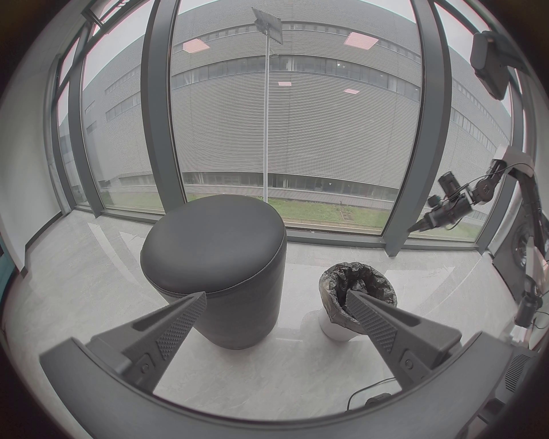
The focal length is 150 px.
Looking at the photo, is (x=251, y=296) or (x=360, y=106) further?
(x=360, y=106)

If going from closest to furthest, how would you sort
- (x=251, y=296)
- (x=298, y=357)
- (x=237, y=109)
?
(x=251, y=296), (x=298, y=357), (x=237, y=109)

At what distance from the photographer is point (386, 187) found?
2.165 feet

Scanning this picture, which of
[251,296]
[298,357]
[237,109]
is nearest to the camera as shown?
[251,296]

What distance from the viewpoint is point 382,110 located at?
17.90 inches

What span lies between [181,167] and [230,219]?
0.71m

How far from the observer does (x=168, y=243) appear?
21.6 centimetres

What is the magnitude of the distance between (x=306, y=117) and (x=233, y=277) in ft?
2.14

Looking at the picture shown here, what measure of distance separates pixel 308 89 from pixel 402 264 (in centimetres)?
102.4

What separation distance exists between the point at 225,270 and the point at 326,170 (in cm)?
64.9

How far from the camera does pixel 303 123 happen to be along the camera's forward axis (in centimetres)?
55.6

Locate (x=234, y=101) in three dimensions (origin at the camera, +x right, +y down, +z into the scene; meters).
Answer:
(-0.179, -0.535, 0.539)

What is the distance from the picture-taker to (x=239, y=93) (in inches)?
20.33

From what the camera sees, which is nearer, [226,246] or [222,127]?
[226,246]

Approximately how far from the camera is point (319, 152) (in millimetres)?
621

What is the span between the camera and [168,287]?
0.16m

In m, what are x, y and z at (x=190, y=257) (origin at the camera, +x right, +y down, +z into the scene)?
(-0.121, 0.053, 0.195)

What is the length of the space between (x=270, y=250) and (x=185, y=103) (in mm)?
853

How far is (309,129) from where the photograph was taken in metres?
0.57

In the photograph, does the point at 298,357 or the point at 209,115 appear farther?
the point at 209,115

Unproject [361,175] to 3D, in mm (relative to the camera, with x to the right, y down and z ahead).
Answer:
(428, -227, 647)

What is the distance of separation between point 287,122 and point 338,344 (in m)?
0.86

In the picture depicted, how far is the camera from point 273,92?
1.663 ft
